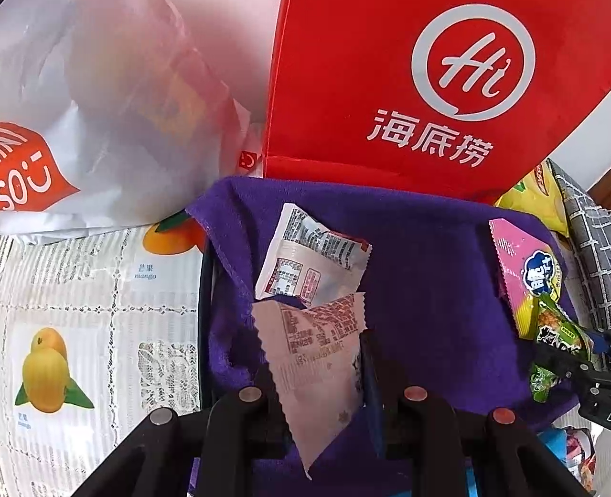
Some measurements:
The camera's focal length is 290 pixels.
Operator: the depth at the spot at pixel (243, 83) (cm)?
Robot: 24.7 cm
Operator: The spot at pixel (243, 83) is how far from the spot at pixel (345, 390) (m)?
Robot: 0.269 m
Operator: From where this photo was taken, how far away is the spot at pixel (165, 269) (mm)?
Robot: 193 mm
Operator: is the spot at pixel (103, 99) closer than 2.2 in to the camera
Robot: no
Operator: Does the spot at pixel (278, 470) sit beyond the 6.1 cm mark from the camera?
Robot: yes
